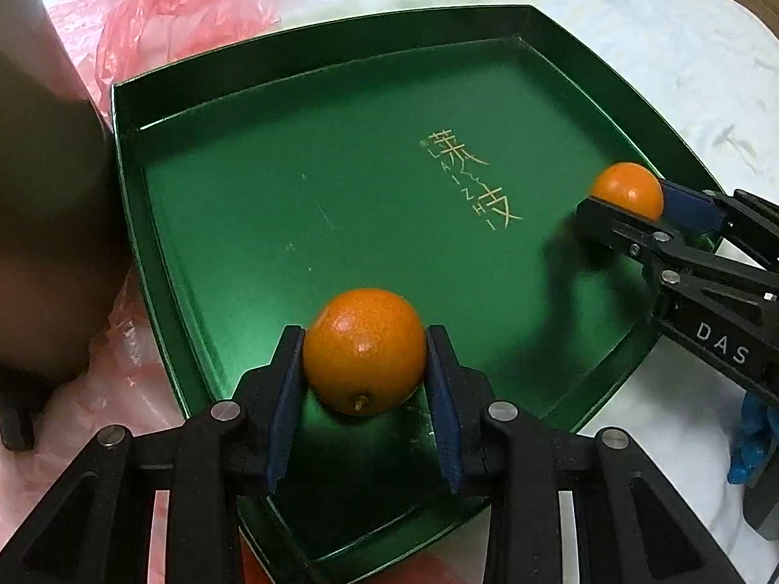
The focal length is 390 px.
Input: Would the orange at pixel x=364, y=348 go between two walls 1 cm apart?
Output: no
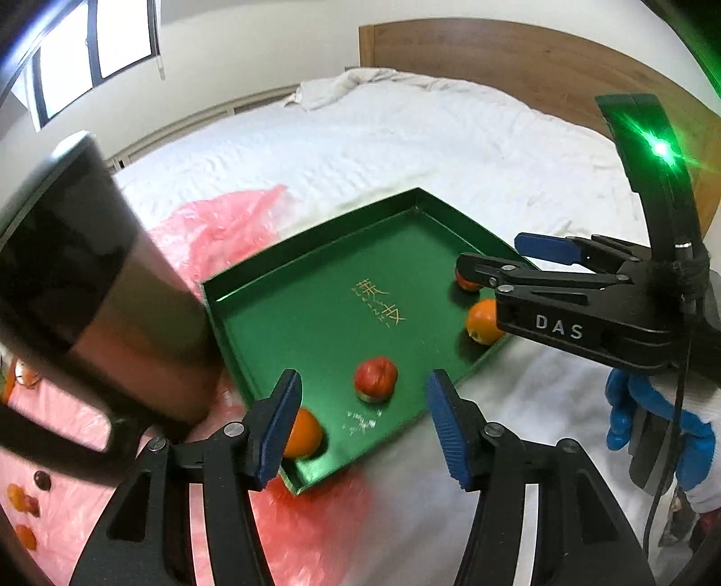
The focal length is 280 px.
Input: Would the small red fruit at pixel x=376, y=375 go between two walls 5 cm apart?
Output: yes
